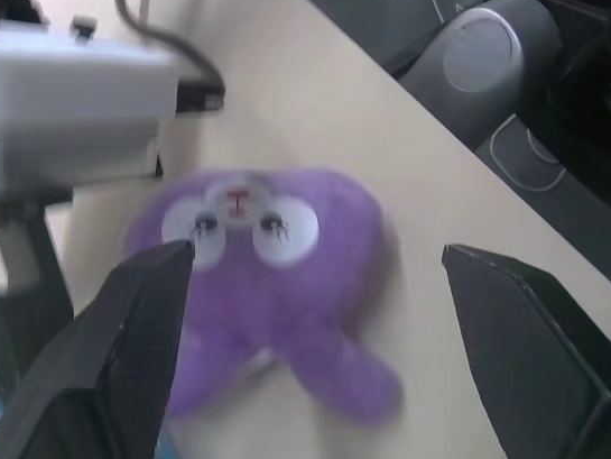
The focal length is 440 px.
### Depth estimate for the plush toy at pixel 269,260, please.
approximately 6.5 in

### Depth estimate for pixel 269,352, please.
approximately 6.8 in

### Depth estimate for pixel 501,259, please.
approximately 3.4 in

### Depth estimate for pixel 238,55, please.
approximately 9.7 in

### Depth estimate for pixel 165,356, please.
approximately 3.0 in

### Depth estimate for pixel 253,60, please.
approximately 9.6 in

